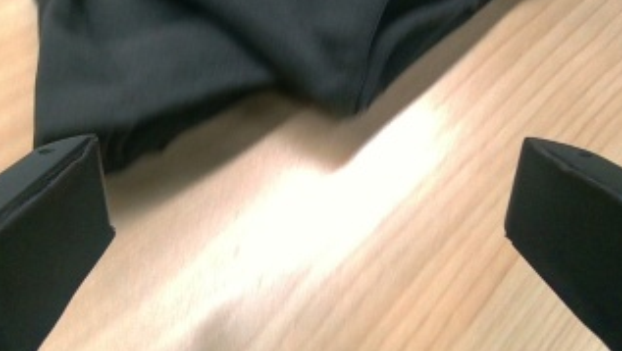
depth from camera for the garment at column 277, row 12 17.2 cm
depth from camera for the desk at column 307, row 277 16.2 cm
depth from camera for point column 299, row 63 16.9 cm
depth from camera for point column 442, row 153 18.9 cm
